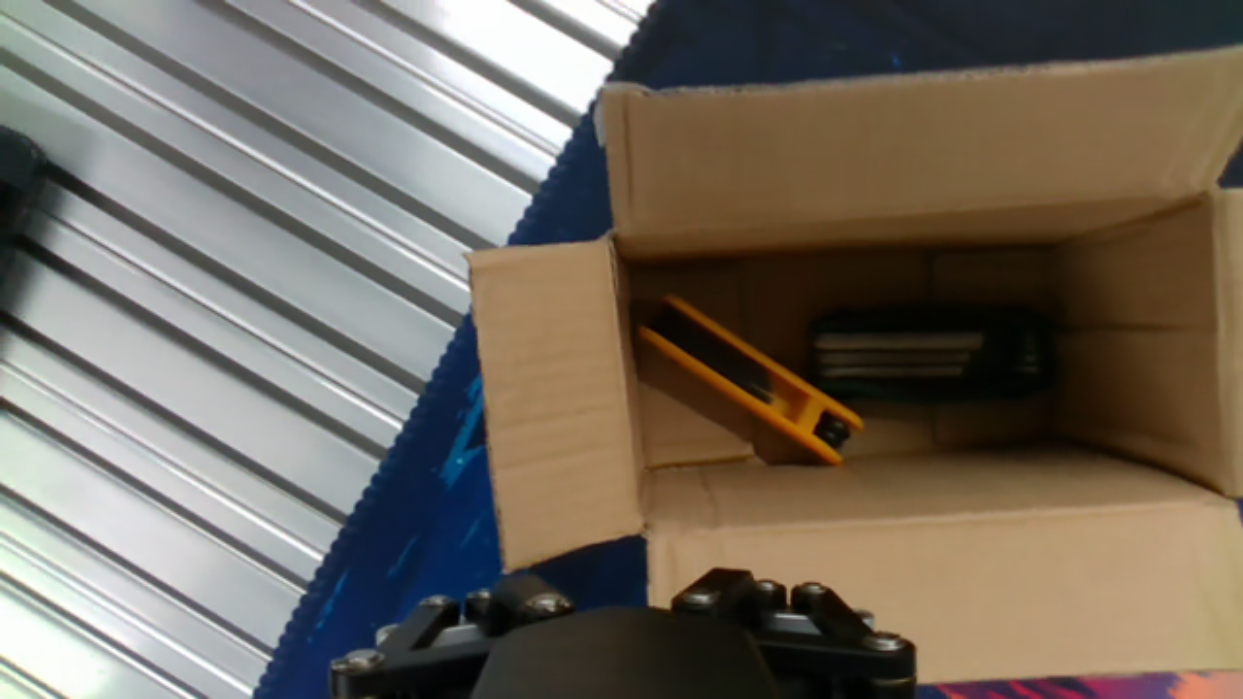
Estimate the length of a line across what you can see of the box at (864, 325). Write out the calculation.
True size: about 17.0 cm
Edge pixels: (853, 79), (877, 615)
Size in pixels = sqrt((877 - 853)^2 + (615 - 79)^2) = 537 px
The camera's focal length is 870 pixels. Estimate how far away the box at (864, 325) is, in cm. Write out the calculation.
Depth = focal length * true size / size in pixels = 870 * 17.0 / 537 = 27.5 cm
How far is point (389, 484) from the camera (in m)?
0.453
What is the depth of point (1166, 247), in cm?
32.7
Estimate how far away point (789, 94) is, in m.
0.267
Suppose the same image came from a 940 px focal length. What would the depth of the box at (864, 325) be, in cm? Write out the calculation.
Depth = focal length * true size / size in pixels = 940 * 17.0 / 537 = 29.8 cm
